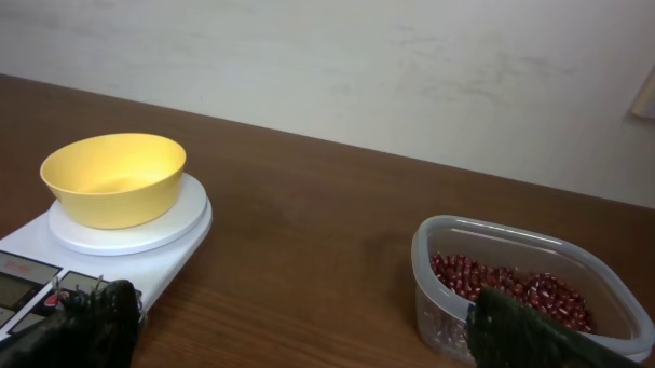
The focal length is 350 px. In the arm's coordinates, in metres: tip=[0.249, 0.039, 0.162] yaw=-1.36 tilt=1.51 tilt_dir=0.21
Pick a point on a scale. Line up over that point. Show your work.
Scale: pixel (54, 248)
Where the gripper would land: below the picture
Offset right in the picture: about -0.206 m
Offset up in the picture: about 0.165 m
Picture right, in the arm's axes = (cos(yaw), sin(yaw)) = (cos(-1.36), sin(-1.36)) = (0.209, -0.978)
Picture up, in the arm's axes = (-sin(yaw), cos(yaw)) = (0.978, 0.209)
Move = offset right * picture right + offset up * picture up = -0.206 * (0.209, -0.978) + 0.165 * (0.978, 0.209) = (0.118, 0.236) m
Goal = tip + move = (0.249, 0.039) + (0.118, 0.236) = (0.367, 0.275) m
Length of the move = sqrt(0.118^2 + 0.236^2) = 0.264 m
Lined up to begin with (within 0.02 m)? 0.264 >= 0.02, so no
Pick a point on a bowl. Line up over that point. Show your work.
Bowl: pixel (111, 175)
Where the gripper would land: below the picture
Offset right in the picture: about -0.198 m
Offset up in the picture: about 0.254 m
Picture right, in the arm's axes = (cos(yaw), sin(yaw)) = (cos(-1.36), sin(-1.36)) = (0.209, -0.978)
Picture up, in the arm's axes = (-sin(yaw), cos(yaw)) = (0.978, 0.209)
Move = offset right * picture right + offset up * picture up = -0.198 * (0.209, -0.978) + 0.254 * (0.978, 0.209) = (0.207, 0.247) m
Goal = tip + move = (0.249, 0.039) + (0.207, 0.247) = (0.456, 0.286) m
Length of the move = sqrt(0.207^2 + 0.247^2) = 0.322 m
Lined up to begin with (within 0.02 m)? 0.322 >= 0.02, so no
